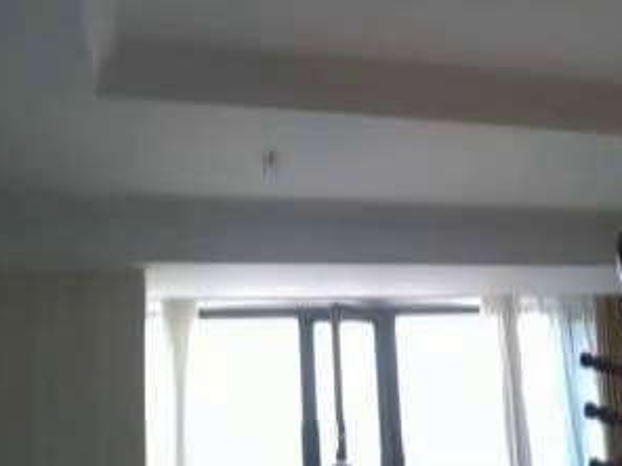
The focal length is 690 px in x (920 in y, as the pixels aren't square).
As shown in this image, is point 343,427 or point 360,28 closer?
point 360,28

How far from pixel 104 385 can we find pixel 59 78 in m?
1.37

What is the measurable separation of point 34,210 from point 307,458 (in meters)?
2.21

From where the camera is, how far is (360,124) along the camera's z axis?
9.779 feet

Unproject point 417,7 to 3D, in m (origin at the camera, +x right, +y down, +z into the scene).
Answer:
(0.388, -0.601, 2.494)

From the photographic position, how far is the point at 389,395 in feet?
16.38

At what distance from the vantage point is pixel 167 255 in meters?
3.54

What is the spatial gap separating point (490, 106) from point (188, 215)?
1.58 meters

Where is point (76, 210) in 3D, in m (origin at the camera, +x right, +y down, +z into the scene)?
(-1.136, -0.071, 3.493)

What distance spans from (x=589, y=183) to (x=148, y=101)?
2.37 metres

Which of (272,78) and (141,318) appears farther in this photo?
(141,318)

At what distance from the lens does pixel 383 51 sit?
8.982ft

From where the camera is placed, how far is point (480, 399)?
511.7 cm

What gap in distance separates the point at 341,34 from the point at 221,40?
0.45m

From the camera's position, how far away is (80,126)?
2.88m

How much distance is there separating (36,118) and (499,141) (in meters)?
1.98

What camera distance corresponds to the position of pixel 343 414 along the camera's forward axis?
15.757 feet

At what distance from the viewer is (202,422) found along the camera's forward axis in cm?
463.0

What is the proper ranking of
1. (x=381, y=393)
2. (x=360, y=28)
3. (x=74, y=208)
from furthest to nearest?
(x=381, y=393), (x=74, y=208), (x=360, y=28)

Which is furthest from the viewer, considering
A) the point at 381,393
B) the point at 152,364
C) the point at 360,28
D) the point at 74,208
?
the point at 381,393

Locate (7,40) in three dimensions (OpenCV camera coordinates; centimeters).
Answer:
(-97.1, -45.7, 235.9)

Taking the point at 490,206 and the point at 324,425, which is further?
the point at 324,425

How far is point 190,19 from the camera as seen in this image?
251.9 cm
